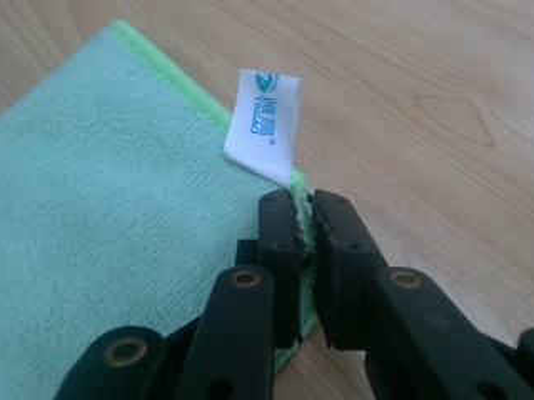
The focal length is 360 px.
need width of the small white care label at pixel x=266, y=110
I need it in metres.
0.019 metres
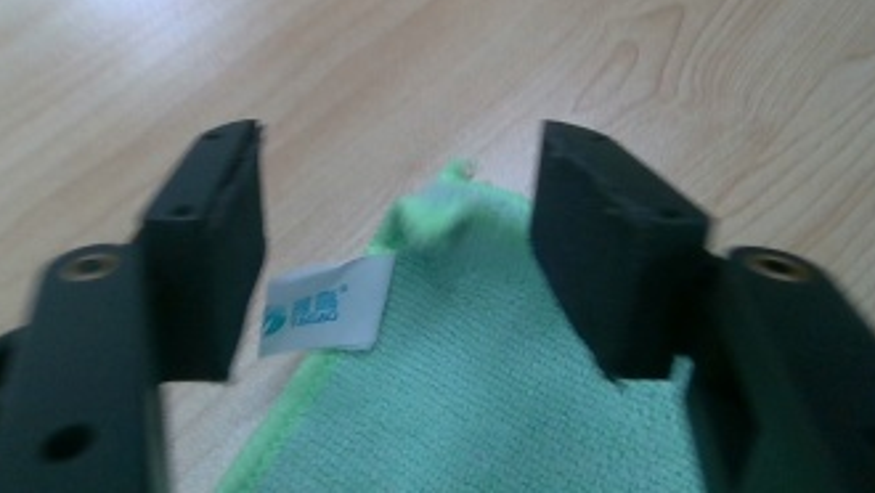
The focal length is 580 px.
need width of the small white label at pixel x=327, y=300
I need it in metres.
0.021 metres
